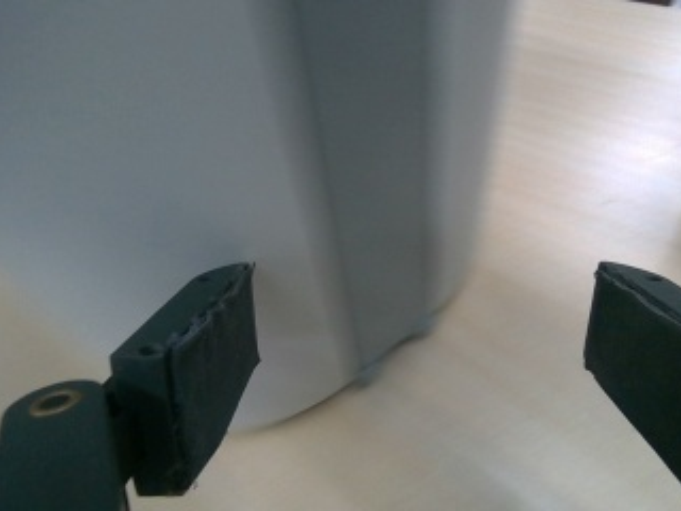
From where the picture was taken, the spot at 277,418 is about 16.5 cm away.
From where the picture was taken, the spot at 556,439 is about 15.0 cm away.
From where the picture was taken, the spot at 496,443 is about 15.2 cm away.
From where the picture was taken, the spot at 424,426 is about 16.0 cm away.
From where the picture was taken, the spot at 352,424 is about 16.5 cm away.
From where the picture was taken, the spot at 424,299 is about 17.5 cm away.
